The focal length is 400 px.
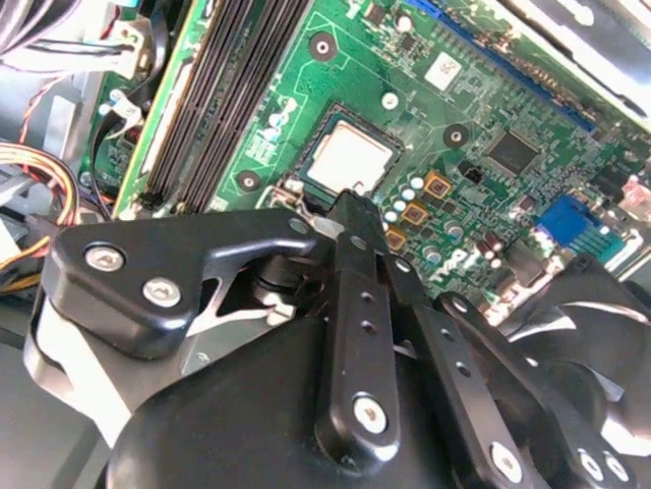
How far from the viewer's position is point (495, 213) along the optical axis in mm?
217

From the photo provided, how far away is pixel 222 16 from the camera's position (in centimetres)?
16.7

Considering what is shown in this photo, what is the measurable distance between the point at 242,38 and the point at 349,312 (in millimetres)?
143

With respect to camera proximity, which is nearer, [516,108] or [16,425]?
[516,108]

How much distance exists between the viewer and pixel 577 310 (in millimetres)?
165

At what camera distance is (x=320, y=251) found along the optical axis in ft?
0.378

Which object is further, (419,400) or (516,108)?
(516,108)

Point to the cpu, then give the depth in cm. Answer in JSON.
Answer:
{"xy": [349, 161], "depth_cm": 19.7}

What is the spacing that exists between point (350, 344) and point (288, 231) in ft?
0.139

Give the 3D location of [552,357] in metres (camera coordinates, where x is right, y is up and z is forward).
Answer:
(0.093, -0.047, 0.162)

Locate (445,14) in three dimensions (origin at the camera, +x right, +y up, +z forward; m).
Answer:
(0.048, 0.090, 0.158)

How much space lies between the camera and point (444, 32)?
0.567 ft

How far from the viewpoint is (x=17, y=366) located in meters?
0.233

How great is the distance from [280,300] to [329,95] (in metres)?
0.115

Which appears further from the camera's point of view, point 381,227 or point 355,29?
point 355,29

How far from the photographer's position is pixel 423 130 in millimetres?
195

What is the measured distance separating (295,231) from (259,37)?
10.7 cm

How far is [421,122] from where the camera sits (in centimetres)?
19.3
